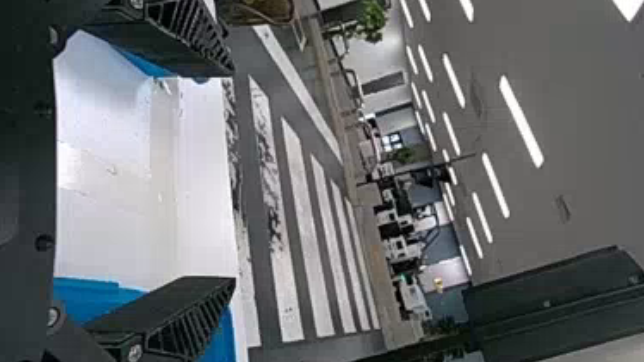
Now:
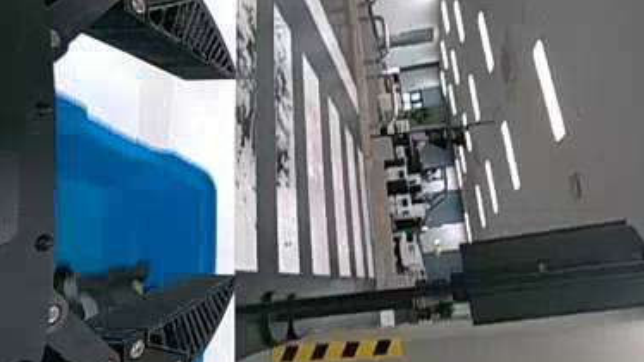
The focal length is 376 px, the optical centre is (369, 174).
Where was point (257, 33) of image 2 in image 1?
[236, 106]
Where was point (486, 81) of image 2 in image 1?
[460, 117]
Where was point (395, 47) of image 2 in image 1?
[368, 94]
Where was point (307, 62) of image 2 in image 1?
[286, 124]
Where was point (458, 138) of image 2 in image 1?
[443, 175]
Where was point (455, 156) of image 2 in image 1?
[442, 190]
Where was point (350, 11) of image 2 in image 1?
[321, 67]
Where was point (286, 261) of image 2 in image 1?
[289, 329]
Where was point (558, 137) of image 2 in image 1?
[538, 163]
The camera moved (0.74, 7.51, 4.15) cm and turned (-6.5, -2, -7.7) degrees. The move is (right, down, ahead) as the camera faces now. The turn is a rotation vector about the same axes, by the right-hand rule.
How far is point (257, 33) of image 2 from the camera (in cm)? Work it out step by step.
Same point in image 1: (236, 106)
Lens distortion: small
Corrected for the turn = (236, 106) rotated by (6.5, 2, 7.7) degrees = (260, 45)
Disparity in y = 45 − 33 = 12 px
Pixels from centre = 45 − 174 = -129 px
Depth = (focal length × move down − pixels from centre × move ahead) ÷ disparity = (376 × 7.51 − (-129) × 4.15) ÷ 12 = (2823.76 − (-535.35)) ÷ 12 = 3359.11 ÷ 12 = 279.9 cm
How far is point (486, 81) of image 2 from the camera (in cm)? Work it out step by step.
Same point in image 1: (460, 117)
Lens distortion: small
Corrected for the turn = (460, 117) rotated by (6.5, 2, 7.7) degrees = (486, 86)
Disparity in y = 86 − 81 = 5 px, too small to triangulate
Depth by eye ≈ 705.0 cm
